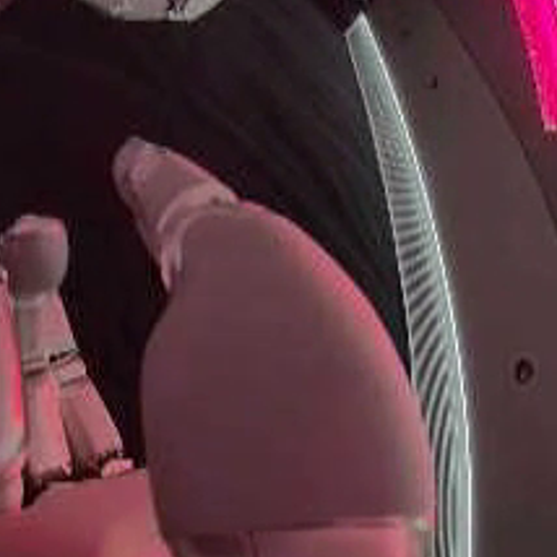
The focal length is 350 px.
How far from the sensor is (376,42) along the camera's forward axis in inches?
119.15

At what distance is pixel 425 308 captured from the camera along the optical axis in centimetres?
205.6

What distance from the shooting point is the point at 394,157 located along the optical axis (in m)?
2.554

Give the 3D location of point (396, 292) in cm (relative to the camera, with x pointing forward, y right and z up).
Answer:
(216.0, 72.6, -6.8)

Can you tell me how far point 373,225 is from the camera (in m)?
2.146

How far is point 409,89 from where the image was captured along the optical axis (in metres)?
2.616

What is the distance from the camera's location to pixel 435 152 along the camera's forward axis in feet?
7.580

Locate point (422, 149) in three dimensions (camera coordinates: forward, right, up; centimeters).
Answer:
(239.0, 104.0, 68.1)

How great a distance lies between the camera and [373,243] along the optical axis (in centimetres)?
206.9

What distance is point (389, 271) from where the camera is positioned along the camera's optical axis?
2.142m

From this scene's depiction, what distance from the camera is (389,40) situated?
290.1cm
